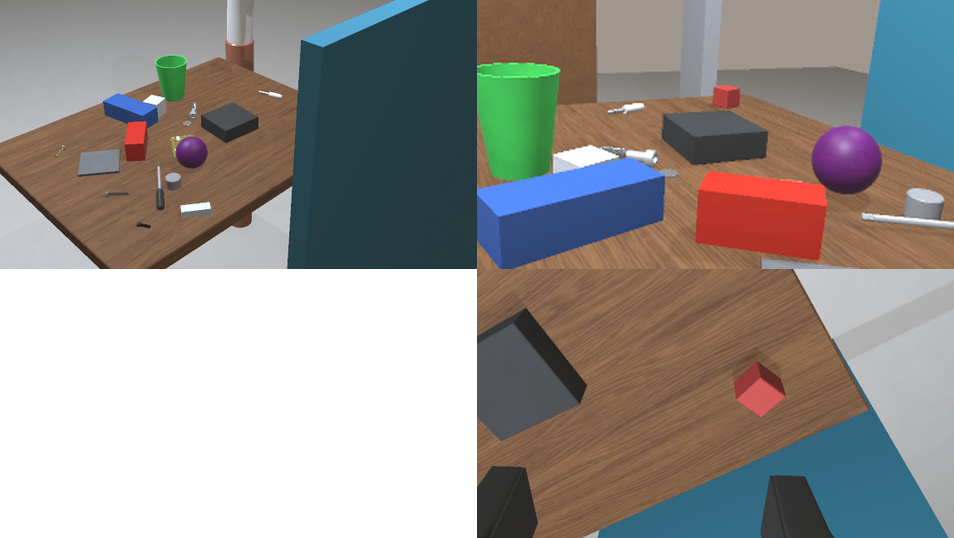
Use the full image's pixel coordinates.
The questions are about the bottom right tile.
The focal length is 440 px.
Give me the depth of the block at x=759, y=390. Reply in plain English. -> Roughly 0.395 metres from the viewpoint.
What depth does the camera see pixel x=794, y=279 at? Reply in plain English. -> Approximately 0.370 metres.
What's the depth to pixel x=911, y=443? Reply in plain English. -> About 1.424 metres.
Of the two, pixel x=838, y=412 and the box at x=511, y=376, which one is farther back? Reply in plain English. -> Pixel x=838, y=412, it's more distant.
